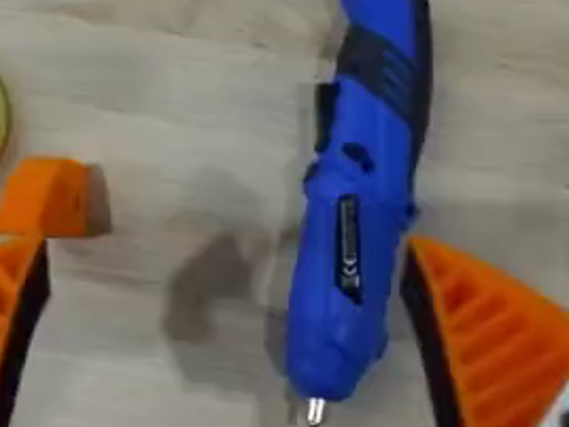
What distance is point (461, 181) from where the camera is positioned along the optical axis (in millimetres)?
407

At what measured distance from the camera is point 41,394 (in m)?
0.398

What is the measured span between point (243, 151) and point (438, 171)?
100mm

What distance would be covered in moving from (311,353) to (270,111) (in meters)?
0.129

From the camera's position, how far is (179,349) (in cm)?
40.0

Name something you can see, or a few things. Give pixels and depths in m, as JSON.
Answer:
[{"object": "blue screwdriver", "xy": [353, 200], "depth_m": 0.364}]

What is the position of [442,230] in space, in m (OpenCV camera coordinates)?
(0.079, 0.009, 0.405)

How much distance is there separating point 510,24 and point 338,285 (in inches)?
6.59

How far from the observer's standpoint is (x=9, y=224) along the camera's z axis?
0.321 m

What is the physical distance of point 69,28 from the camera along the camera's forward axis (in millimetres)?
409

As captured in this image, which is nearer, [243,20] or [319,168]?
[319,168]

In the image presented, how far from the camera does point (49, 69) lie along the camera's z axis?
1.336 feet

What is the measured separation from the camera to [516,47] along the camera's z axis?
411 millimetres

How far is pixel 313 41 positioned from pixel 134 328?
177 millimetres

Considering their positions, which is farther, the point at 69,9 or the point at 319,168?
the point at 69,9

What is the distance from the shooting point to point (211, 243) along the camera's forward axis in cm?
40.3

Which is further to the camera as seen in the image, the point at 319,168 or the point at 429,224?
the point at 429,224

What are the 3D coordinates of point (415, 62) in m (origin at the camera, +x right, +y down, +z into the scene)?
(0.061, -0.072, 0.375)
